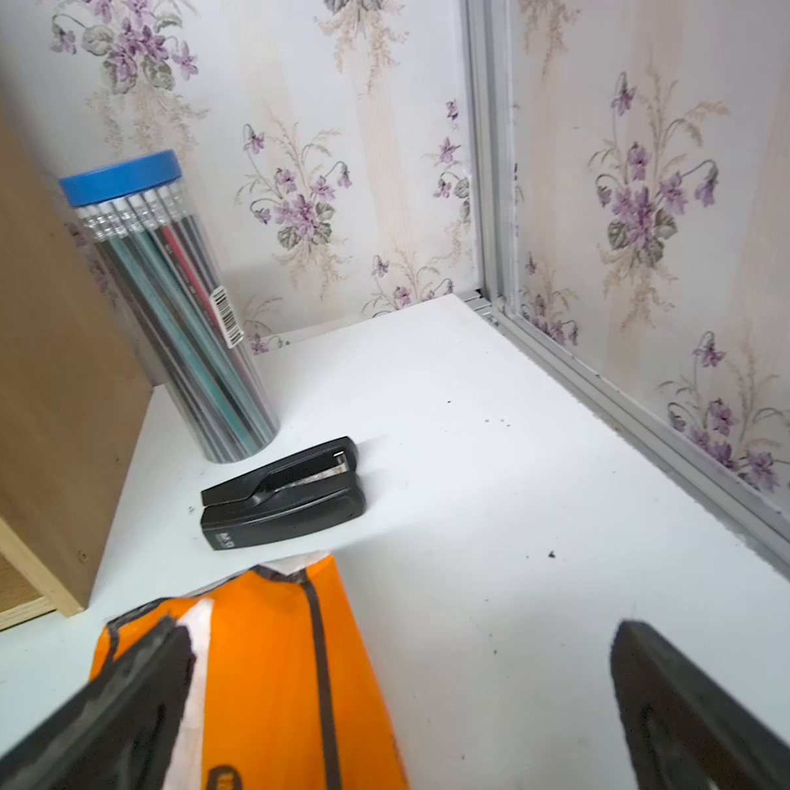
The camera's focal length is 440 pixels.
State the gripper-frame displacement from the fingertips to the orange pack at x=274, y=684.
[1] 0.04 m right, 0.05 m up, 0.03 m forward
[2] 0.04 m left, 0.05 m down, 0.03 m forward
[3] 0.04 m left, 0.05 m up, 0.03 m forward
[4] 0.04 m right, 0.05 m down, 0.03 m forward
2
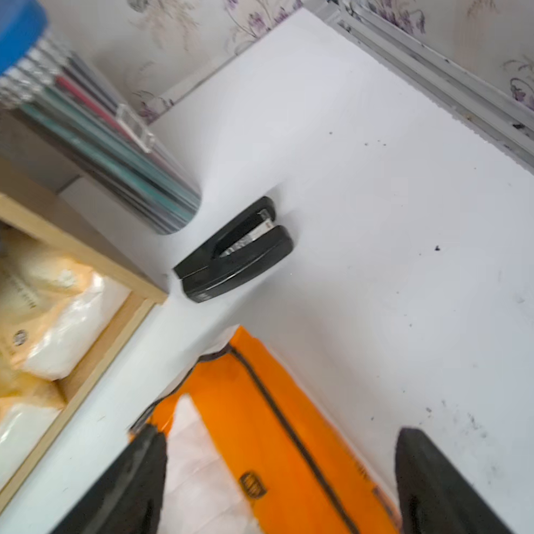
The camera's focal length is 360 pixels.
State the gripper-frame displacement from the fingertips to the orange pack at x=290, y=452.
[1] 0.01 m right, 0.08 m down, 0.06 m forward
[2] 0.01 m right, 0.08 m up, 0.06 m forward
1
